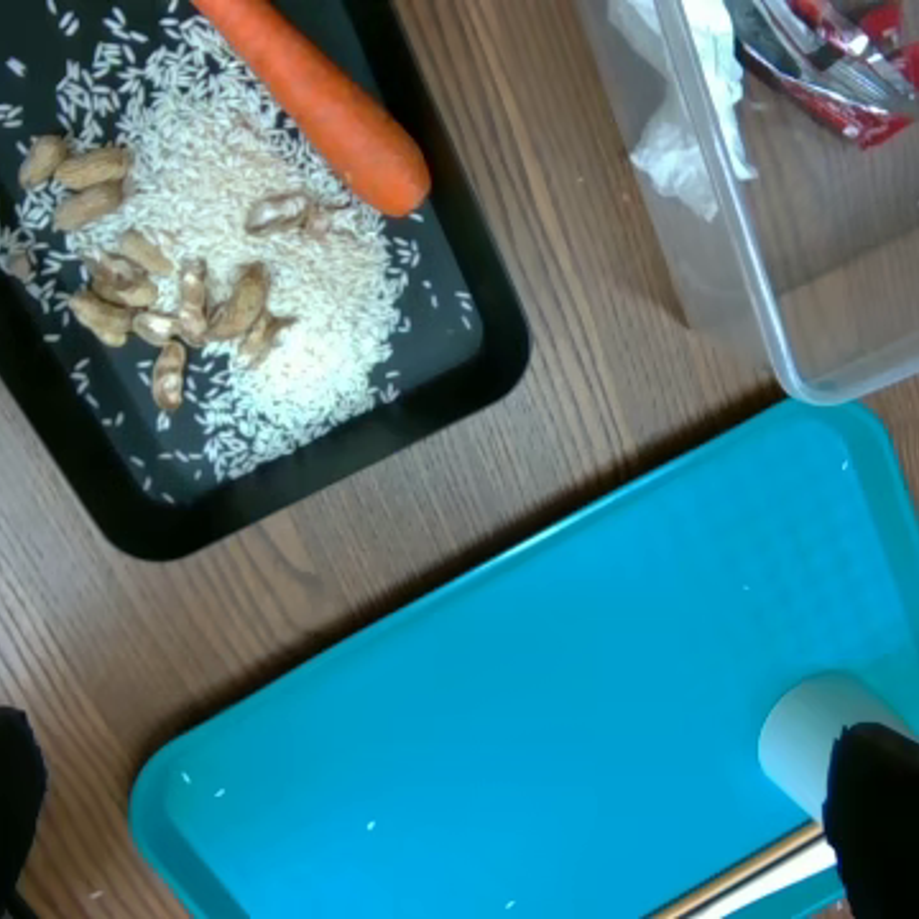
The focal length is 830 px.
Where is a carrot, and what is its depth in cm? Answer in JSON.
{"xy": [368, 149], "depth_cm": 31.1}
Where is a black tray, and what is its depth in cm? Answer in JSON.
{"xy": [164, 511], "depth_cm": 36.0}
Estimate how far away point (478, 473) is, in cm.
38.4
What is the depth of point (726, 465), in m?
0.40
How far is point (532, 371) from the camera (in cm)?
37.5
